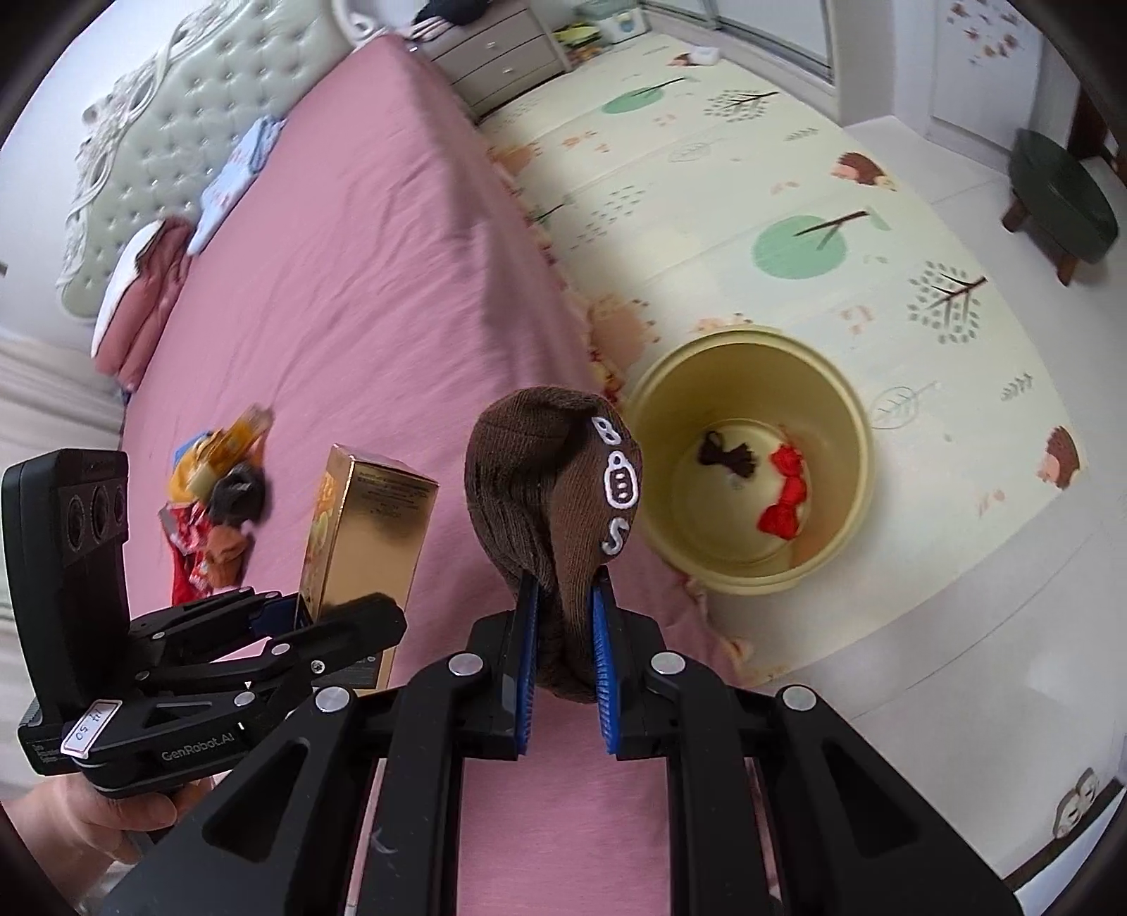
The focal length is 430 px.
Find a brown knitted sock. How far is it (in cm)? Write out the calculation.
Location: (556, 480)
Edges: (472, 523), (618, 555)
Span in pixels = √((618 − 472)² + (555 − 523)²) = 149 px
Real span ≈ 4.3 cm
Distance from the camera = focal length × real span / span in pixels = 430 × 4.3 / 149 = 12.4 cm
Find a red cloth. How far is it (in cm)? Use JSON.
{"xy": [785, 493], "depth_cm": 62.0}
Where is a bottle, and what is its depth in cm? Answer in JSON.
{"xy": [236, 442], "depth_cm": 35.5}
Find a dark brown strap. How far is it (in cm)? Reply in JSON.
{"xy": [718, 454], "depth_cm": 67.9}
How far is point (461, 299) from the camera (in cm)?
30.7
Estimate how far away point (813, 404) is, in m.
0.488
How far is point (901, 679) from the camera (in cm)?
49.6
